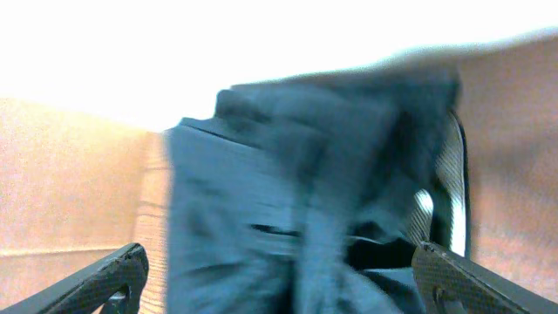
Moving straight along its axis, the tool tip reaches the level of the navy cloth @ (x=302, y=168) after 0.130 metres.
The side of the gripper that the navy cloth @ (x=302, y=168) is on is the right.
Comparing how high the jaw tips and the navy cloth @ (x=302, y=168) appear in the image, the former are lower.
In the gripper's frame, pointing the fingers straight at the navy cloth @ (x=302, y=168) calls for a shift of 0.018 metres right and 0.036 metres down.
